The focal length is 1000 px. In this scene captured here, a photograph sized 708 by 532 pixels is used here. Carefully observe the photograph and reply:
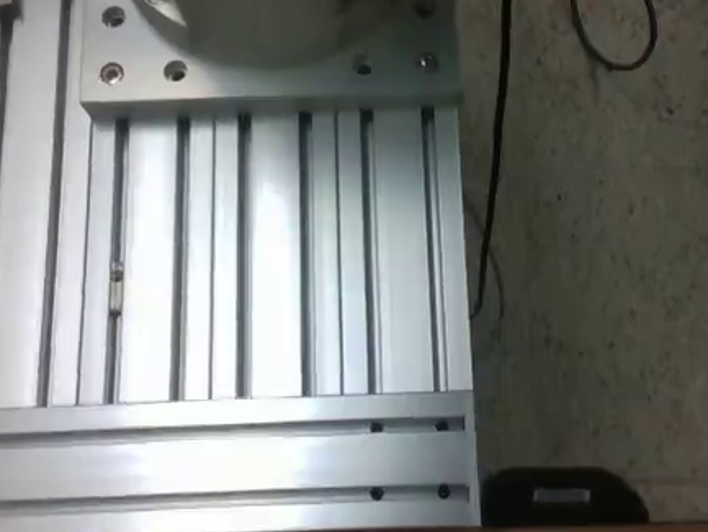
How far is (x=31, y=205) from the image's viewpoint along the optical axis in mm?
488

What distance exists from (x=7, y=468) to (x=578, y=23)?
1.105m

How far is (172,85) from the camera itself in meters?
0.479

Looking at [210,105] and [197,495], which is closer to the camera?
[197,495]

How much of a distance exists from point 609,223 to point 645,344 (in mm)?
163

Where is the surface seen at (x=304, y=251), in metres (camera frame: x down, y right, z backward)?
(-0.007, -0.024, -0.478)

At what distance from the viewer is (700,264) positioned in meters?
1.272

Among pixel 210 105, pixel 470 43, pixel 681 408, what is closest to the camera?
pixel 210 105

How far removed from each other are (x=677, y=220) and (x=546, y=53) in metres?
0.289

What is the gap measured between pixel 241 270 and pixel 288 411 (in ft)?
0.235

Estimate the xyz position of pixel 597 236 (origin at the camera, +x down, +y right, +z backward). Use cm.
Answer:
(-3.8, 31.6, -128.8)

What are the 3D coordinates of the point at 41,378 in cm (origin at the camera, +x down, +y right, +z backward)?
(5.2, -14.4, -47.0)

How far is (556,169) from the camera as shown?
1.316 m

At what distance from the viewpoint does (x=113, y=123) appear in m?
0.495

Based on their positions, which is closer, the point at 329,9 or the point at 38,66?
the point at 329,9

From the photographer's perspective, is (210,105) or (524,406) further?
(524,406)

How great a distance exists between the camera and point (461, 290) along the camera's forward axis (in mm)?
466

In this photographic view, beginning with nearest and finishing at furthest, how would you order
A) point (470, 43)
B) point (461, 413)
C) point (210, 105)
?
1. point (461, 413)
2. point (210, 105)
3. point (470, 43)

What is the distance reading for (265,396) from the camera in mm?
459

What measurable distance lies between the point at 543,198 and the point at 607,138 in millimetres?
121

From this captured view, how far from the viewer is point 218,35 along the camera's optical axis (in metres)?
0.460

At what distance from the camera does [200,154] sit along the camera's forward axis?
0.491m

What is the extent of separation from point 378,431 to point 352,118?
0.501 ft
